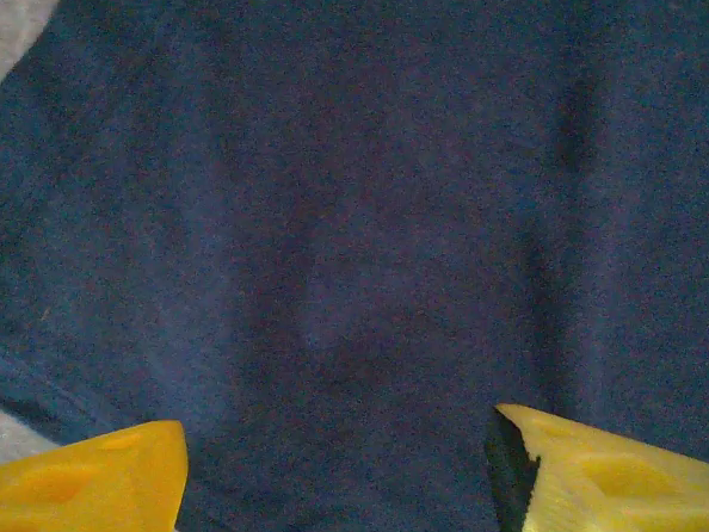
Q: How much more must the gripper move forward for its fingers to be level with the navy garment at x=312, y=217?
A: Roughly 53 millimetres
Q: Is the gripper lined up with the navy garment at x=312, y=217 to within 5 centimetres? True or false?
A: True
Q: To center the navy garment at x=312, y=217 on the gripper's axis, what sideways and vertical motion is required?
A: Left: 6 millimetres and up: 25 millimetres
